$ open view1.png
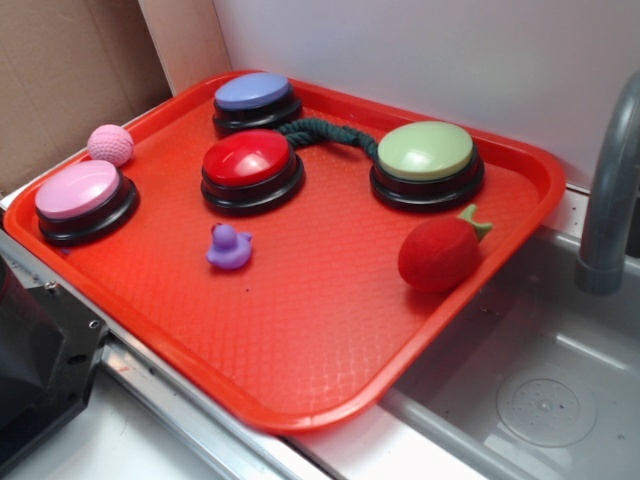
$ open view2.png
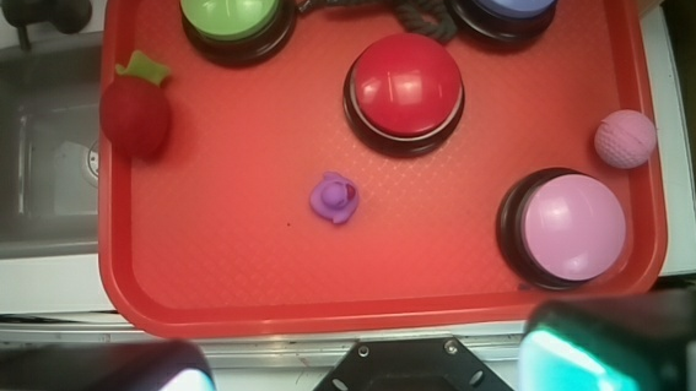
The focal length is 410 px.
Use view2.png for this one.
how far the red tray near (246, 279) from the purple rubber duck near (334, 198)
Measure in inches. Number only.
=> 3.4
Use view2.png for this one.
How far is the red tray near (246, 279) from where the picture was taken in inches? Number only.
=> 11.2
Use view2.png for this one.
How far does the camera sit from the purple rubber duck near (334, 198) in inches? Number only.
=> 10.6
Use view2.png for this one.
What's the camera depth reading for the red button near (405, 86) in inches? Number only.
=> 10.2
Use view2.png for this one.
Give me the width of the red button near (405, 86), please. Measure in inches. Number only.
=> 2.8
